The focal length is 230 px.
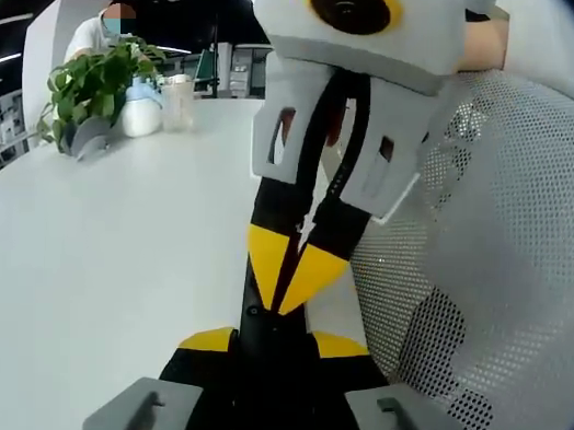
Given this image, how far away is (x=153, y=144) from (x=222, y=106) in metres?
0.622

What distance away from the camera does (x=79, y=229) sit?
0.176 m

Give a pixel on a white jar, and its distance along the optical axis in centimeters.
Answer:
[142, 116], 44.1 centimeters

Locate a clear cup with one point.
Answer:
(179, 102)

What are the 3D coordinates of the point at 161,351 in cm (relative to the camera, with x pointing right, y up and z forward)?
(-7.3, -8.1, 10.4)

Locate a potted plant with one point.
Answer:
[93,89]

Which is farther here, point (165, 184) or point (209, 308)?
point (165, 184)

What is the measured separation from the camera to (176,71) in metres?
4.134

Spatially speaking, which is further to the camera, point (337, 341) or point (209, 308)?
point (209, 308)

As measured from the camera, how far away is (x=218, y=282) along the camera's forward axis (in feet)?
0.519

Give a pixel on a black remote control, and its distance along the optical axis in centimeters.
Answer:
(268,401), 7.5 centimeters

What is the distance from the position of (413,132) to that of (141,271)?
0.198m

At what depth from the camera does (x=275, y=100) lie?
0.326ft

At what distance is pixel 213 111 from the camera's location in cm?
81.6

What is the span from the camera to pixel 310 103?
0.095 m

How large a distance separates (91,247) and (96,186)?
15.4cm

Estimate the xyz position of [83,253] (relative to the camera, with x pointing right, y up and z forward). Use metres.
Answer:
(-0.189, -0.036, 0.152)

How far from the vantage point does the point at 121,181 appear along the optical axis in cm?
27.4

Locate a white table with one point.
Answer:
(76, 254)

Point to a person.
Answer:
(99, 34)

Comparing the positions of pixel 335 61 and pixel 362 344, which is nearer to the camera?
pixel 335 61

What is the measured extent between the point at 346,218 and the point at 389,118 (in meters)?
0.047

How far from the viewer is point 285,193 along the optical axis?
0.344 ft
